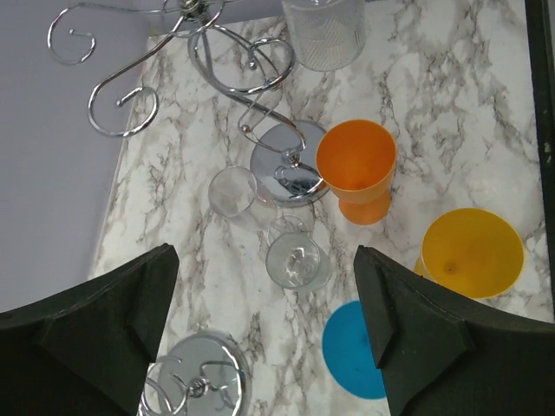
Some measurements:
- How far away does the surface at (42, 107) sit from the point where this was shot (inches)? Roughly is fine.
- Looks like 21 in.
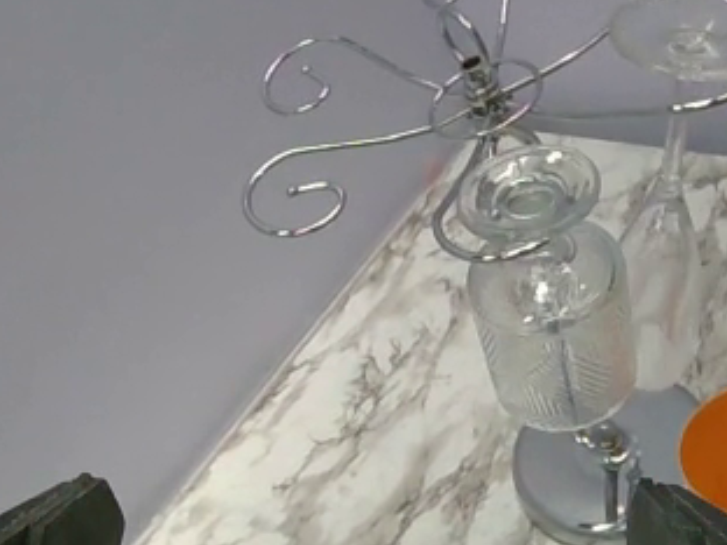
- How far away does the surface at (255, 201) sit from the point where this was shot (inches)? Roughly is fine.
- Looks like 32 in.
